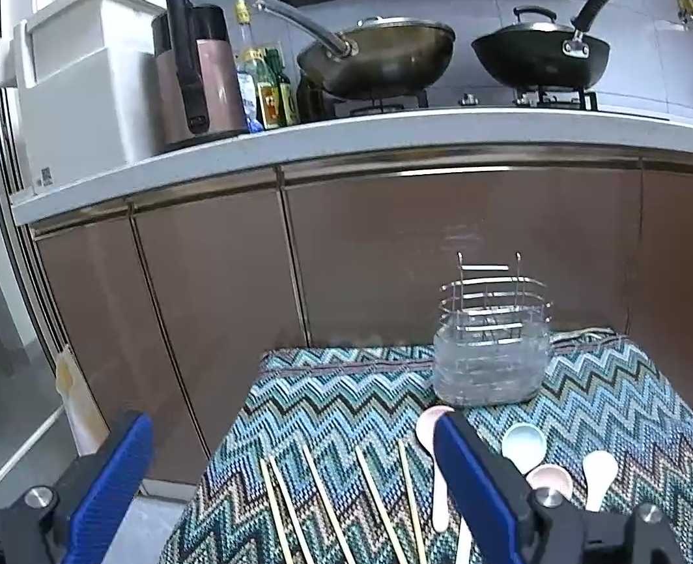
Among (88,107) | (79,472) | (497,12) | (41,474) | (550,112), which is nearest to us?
(79,472)

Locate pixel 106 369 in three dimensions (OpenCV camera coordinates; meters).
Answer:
(-0.492, 0.178, 0.705)

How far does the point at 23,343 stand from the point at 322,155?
2.997ft

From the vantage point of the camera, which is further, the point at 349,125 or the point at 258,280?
the point at 258,280

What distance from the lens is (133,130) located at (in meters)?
0.55

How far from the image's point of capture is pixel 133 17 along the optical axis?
0.54 metres

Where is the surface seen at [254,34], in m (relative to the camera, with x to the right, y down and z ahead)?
(-0.233, -0.701, 0.953)

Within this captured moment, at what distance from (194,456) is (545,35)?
1.12 m

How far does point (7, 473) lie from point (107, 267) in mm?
634

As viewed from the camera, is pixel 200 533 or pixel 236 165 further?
pixel 236 165

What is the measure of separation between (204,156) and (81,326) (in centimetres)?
44.7

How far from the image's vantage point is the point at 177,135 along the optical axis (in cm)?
56.9

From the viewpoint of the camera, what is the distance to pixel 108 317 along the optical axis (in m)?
0.66

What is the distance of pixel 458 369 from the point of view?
0.44 m

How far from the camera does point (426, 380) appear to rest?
0.52 m

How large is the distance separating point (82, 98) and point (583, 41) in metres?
0.90

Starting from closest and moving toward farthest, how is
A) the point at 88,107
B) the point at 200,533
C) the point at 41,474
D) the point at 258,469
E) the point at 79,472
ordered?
the point at 79,472, the point at 200,533, the point at 258,469, the point at 88,107, the point at 41,474

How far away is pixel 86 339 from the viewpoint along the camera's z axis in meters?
0.68

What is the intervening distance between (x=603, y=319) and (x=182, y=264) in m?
0.71

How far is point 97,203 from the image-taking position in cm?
57.3

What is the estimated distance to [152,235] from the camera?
1.936 ft

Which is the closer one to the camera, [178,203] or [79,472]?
[79,472]

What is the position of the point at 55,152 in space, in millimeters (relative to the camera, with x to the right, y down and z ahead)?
(-504, -241, 545)
